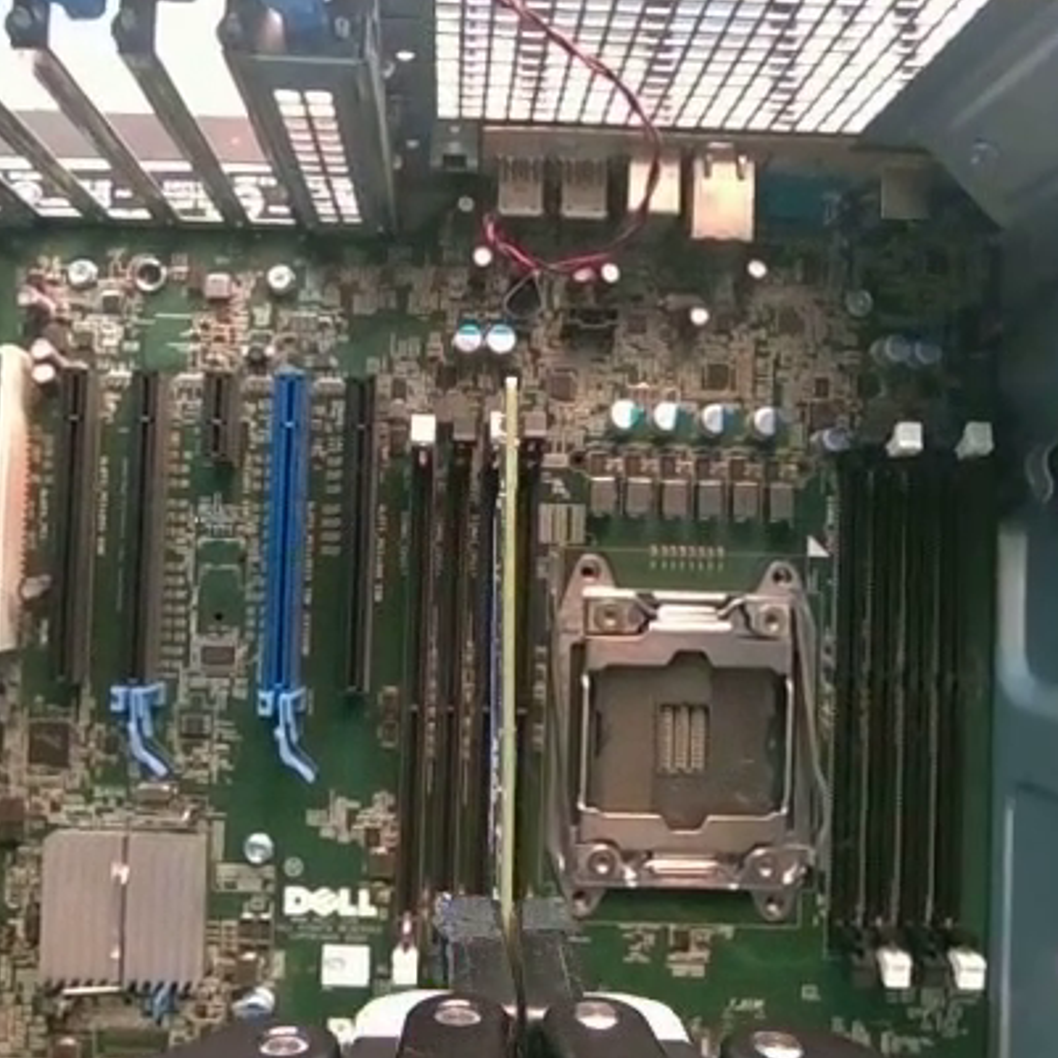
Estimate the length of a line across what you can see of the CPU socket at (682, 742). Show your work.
Real size ≈ 8.5 cm
Opposite edges: (677, 886), (689, 591)
Size in the image = √((689 − 677)² + (886 − 591)²) = 295 px
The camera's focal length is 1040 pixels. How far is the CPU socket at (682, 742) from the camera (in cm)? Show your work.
Depth = focal length × real size / size in the image = 1040 × 8.5 / 295 = 30.0 cm
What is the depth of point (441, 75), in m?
0.248
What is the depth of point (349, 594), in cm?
29.9
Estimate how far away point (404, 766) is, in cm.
29.9
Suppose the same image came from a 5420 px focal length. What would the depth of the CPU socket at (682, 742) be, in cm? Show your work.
Depth = focal length × real size / size in the image = 5420 × 8.5 / 295 = 156.2 cm
